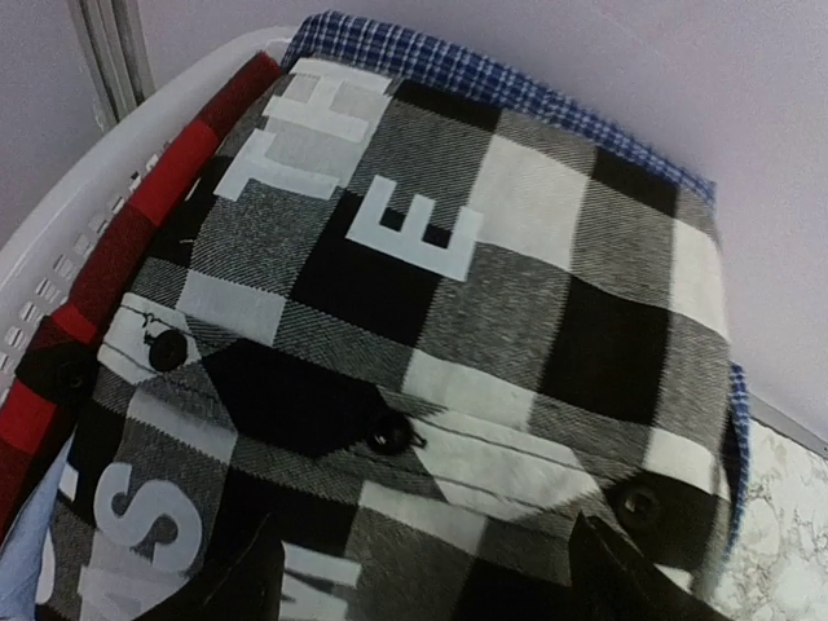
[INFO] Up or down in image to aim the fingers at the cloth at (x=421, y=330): Up.
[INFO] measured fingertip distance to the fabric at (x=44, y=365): 13.4 centimetres.
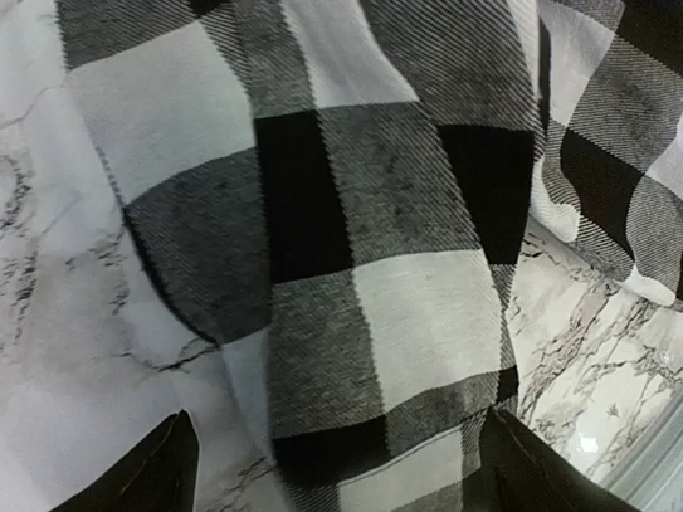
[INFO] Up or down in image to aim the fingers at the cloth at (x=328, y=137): Up.
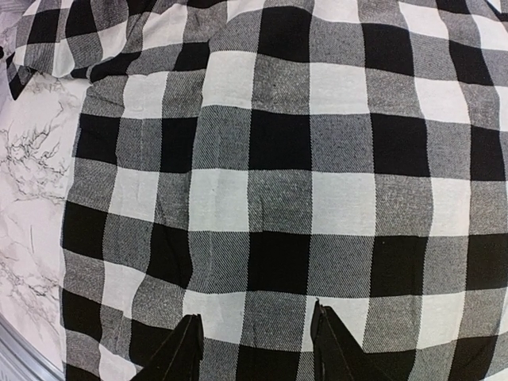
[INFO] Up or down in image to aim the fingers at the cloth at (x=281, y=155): Up.
